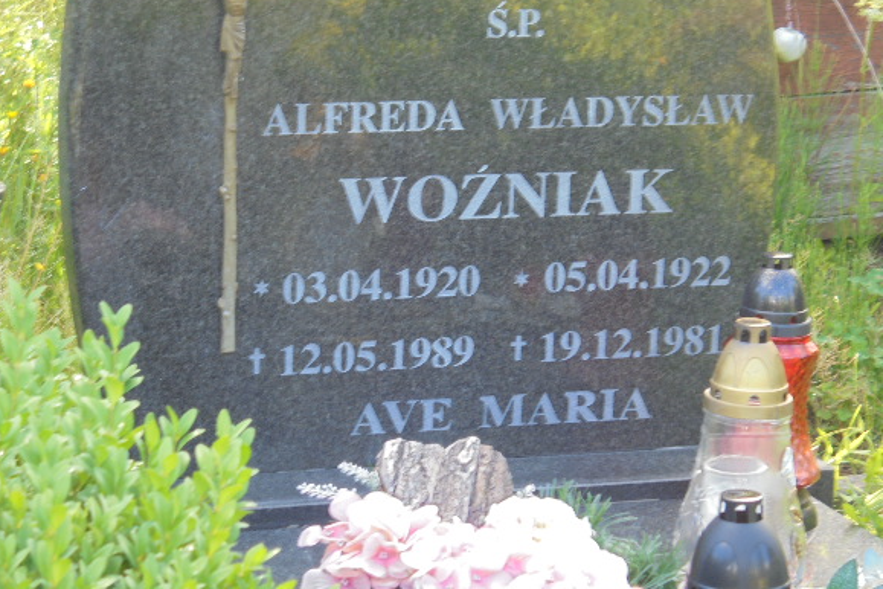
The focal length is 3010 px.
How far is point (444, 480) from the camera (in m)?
3.19
